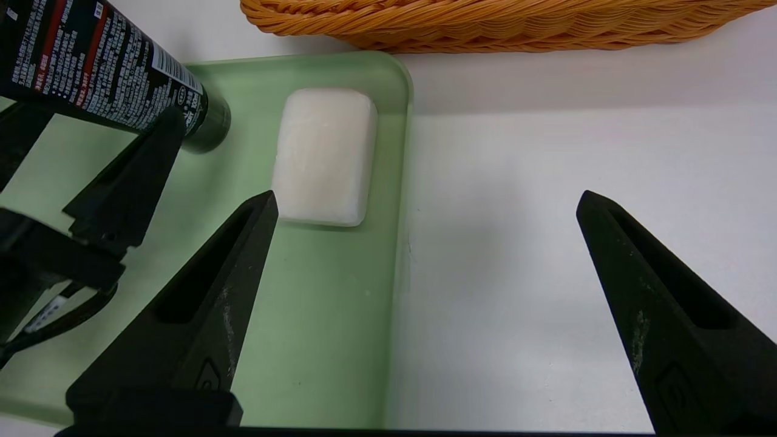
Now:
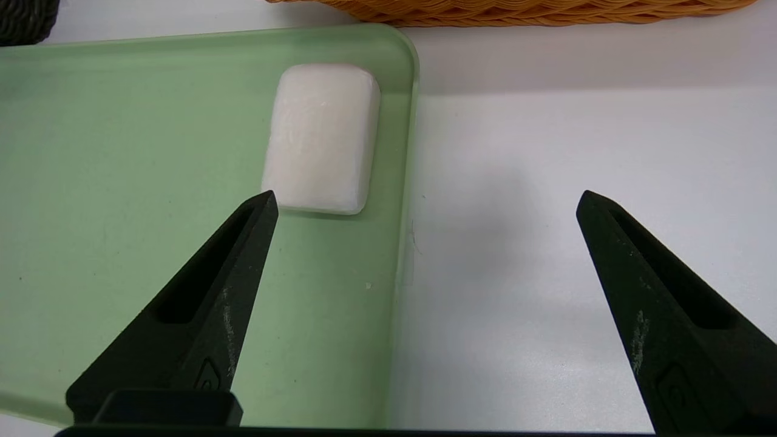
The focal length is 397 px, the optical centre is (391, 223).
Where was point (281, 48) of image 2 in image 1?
[286, 74]
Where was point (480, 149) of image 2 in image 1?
[471, 165]
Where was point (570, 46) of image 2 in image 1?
[552, 70]
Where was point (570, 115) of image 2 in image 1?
[554, 132]
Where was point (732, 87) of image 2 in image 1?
[701, 106]
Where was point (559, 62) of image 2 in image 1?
[542, 84]
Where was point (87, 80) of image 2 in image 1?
hidden
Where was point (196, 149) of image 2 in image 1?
[205, 167]
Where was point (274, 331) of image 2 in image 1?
[277, 337]
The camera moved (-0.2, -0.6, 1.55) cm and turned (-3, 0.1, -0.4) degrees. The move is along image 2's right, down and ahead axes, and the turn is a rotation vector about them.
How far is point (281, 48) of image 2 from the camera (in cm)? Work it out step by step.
In image 1: (286, 74)
Lens distortion: small
With the camera's turn undone = (286, 74) rotated by (3, -0.1, 0.4) degrees = (284, 49)
Shift in x = 284 - 281 = 3 px, too small to triangulate
Depth by eye ≈ 27.8 cm
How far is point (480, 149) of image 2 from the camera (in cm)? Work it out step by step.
In image 1: (471, 165)
Lens distortion: small
With the camera's turn undone = (471, 165) rotated by (3, -0.1, 0.4) degrees = (471, 144)
Shift in x = 471 - 480 = -9 px, too small to triangulate
Depth by eye ≈ 23.5 cm
